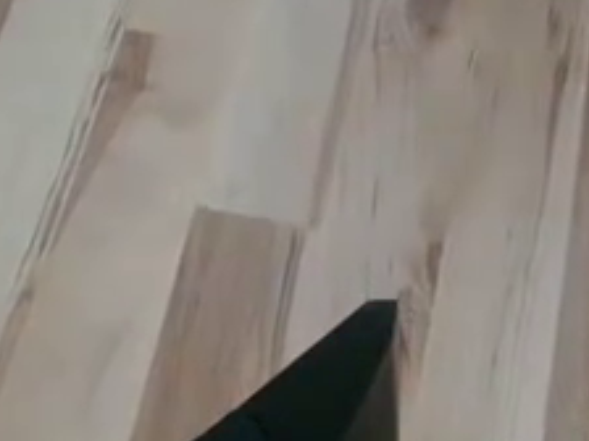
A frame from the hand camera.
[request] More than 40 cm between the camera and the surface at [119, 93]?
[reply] no
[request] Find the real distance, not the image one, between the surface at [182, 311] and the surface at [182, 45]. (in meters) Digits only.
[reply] 0.102
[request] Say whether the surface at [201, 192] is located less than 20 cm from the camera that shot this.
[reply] no
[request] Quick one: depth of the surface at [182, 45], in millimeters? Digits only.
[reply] 329
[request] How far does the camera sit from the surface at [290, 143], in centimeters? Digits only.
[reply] 31.5
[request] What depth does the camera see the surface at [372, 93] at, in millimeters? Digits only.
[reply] 319
